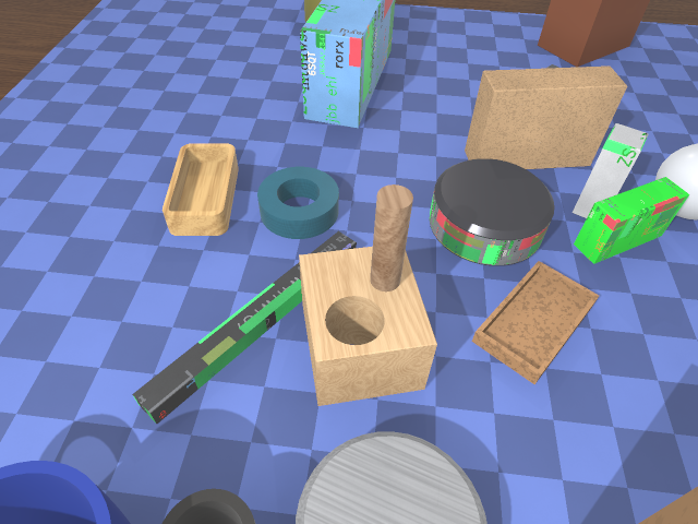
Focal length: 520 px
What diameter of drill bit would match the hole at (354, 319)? 3.2 centimeters
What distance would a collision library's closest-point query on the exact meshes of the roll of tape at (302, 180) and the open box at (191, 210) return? 2.2 centimeters
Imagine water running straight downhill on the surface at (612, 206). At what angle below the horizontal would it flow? 1 deg
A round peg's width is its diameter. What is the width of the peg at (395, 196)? 1.7 centimeters
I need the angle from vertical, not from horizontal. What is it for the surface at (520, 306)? 90 deg
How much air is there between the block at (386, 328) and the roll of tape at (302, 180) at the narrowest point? 6.0 centimeters
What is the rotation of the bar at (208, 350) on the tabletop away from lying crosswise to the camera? 49 deg
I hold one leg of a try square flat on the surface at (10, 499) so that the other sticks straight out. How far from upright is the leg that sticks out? 89 deg
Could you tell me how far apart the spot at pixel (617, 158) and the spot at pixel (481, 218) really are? 10.6 centimeters
